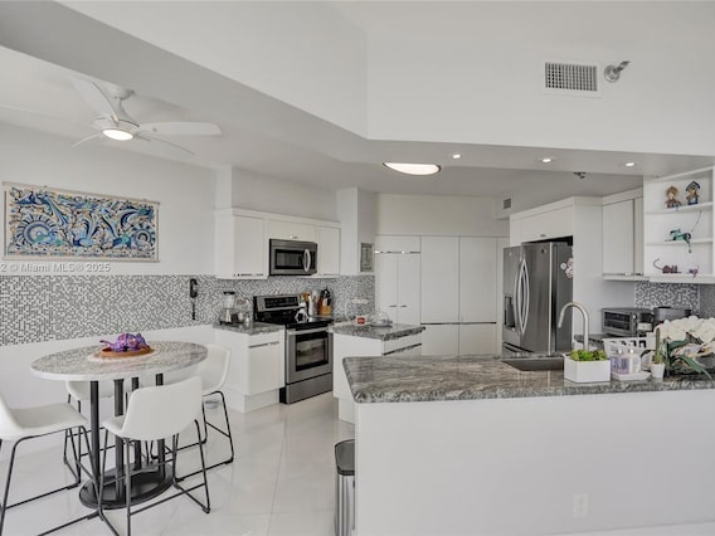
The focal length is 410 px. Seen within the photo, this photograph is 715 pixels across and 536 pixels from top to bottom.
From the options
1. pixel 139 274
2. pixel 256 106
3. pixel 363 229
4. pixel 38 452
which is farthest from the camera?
pixel 363 229

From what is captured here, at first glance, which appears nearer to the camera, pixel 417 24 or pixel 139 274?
pixel 417 24

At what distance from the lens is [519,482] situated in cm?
206

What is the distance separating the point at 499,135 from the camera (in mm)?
2131

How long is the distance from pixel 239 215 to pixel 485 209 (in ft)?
11.6

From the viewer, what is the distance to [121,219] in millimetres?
3766

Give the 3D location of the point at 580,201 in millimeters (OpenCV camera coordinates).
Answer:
(2148, -636, 3982)

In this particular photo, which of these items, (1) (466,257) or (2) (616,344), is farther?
(1) (466,257)

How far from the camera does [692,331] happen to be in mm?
2159

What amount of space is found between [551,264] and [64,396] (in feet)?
15.1

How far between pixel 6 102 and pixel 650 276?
452 cm

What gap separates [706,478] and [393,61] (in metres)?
2.73

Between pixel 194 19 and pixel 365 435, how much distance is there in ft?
6.04

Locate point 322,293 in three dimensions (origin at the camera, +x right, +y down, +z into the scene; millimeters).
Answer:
(-469, 347, 5501)

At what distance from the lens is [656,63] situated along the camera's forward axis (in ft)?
7.34

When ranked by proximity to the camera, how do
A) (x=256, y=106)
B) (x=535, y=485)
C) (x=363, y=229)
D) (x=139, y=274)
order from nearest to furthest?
(x=256, y=106) → (x=535, y=485) → (x=139, y=274) → (x=363, y=229)

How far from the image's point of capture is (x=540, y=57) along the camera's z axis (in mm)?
2143

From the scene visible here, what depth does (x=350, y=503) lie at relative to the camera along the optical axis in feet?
6.93

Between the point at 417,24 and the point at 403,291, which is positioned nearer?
the point at 417,24

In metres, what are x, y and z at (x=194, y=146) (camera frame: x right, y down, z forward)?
(-1.47, -1.09, 3.66)

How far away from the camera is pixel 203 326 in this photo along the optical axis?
173 inches

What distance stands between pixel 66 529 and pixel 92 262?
6.88ft

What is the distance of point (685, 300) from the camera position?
3462mm
